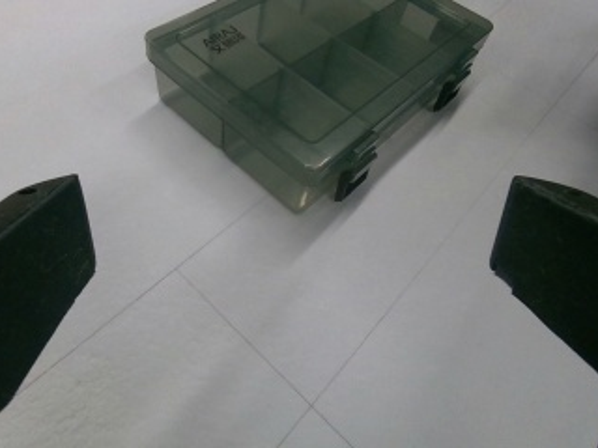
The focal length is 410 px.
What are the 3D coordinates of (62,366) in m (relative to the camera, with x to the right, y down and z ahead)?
(-0.104, 0.063, 0.169)

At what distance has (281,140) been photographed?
203 mm

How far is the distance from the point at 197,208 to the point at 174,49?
3.61 inches

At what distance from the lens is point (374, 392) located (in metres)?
0.19

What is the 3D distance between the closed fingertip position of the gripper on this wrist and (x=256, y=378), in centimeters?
10.8

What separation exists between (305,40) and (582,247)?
22.9 centimetres

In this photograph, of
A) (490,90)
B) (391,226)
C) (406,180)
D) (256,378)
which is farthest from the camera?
(490,90)

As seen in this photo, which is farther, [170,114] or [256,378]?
[170,114]

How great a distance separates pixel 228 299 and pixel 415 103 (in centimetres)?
16.7

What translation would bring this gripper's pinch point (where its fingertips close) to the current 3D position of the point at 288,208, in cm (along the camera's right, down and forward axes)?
(-0.2, -0.5, 12.6)

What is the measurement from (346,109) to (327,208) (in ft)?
0.19

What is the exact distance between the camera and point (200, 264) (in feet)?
0.68

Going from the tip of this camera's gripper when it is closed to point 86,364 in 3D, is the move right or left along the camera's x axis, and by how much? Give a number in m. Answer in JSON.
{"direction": "left", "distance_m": 0.090}

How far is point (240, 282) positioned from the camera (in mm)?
206

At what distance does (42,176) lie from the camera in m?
0.22

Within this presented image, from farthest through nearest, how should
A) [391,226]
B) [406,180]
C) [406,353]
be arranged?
1. [406,180]
2. [391,226]
3. [406,353]

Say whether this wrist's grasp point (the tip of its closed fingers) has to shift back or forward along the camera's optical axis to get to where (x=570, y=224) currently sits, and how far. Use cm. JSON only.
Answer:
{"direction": "back", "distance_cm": 3.1}

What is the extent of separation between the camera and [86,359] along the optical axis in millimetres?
173

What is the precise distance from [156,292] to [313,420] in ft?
0.31

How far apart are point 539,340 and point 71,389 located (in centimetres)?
23.1

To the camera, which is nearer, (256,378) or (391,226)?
(256,378)

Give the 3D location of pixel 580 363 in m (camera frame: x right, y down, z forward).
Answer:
(0.145, 0.072, 0.221)

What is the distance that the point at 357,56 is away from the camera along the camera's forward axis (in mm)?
259

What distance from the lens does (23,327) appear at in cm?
6.5

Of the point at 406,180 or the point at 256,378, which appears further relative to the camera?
the point at 406,180

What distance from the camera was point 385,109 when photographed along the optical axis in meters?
0.23

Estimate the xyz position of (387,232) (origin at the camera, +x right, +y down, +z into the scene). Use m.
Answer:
(0.051, 0.005, 0.241)
